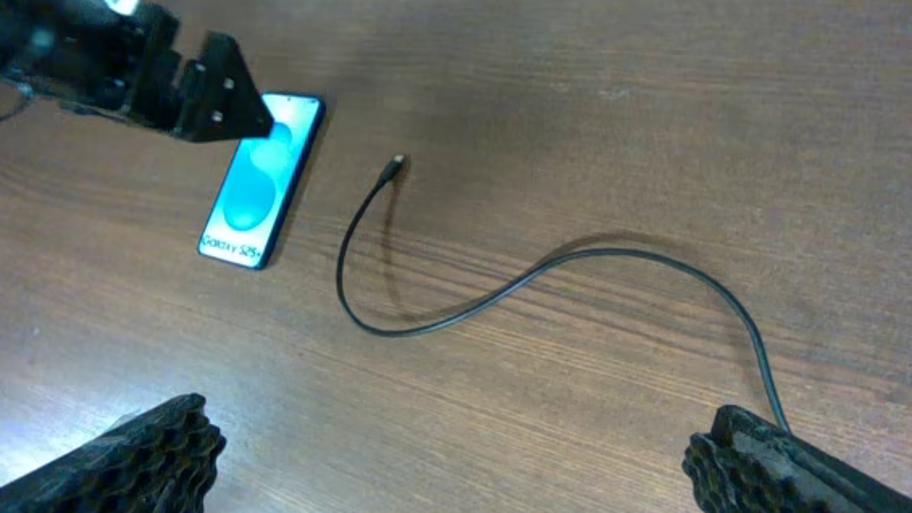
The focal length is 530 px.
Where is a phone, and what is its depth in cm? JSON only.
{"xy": [267, 166], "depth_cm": 45.2}
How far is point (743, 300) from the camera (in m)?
0.311
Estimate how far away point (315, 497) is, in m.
0.359
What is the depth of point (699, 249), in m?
0.328
